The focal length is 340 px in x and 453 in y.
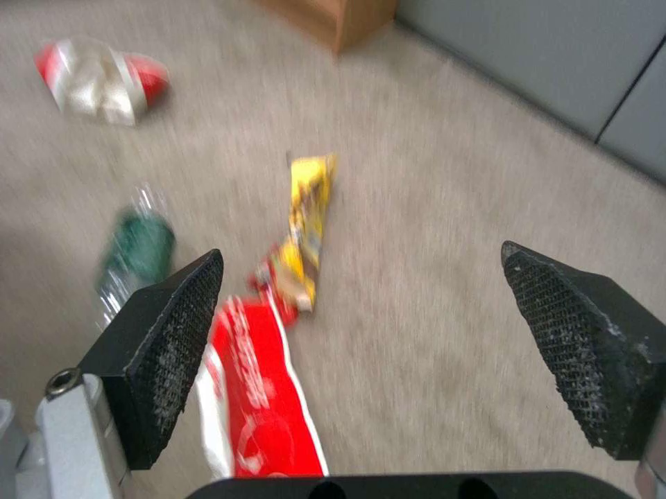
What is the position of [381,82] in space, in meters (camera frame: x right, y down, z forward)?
(0.094, -0.252, 0.689)

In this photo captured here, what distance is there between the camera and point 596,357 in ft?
0.268

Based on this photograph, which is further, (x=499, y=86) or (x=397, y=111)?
(x=499, y=86)

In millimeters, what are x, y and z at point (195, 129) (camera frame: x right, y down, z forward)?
(-203, -128, 487)

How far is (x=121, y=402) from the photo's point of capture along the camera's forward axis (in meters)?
0.072

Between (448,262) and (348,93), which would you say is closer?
(448,262)

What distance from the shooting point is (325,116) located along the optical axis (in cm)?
57.7

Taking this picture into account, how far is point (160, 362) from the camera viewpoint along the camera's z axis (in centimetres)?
8.2

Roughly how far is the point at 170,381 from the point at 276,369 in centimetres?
22.4

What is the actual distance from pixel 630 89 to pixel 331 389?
2.727 ft

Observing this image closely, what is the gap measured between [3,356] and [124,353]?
0.331 m

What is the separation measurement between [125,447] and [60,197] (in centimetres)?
41.1

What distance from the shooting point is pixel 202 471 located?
0.275 metres

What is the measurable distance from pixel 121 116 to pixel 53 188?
0.114 metres

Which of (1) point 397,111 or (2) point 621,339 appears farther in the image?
(1) point 397,111

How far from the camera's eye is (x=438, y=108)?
68.4 cm

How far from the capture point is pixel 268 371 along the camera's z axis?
29.7cm

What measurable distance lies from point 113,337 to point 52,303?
33.0cm

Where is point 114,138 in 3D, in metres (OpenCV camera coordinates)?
(-0.292, -0.107, 0.441)

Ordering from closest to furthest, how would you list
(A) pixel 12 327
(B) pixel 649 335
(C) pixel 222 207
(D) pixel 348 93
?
(B) pixel 649 335 → (A) pixel 12 327 → (C) pixel 222 207 → (D) pixel 348 93

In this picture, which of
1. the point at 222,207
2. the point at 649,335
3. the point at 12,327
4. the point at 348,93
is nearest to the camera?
the point at 649,335

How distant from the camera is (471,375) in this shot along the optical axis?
0.368m

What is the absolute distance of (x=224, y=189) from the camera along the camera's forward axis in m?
0.445
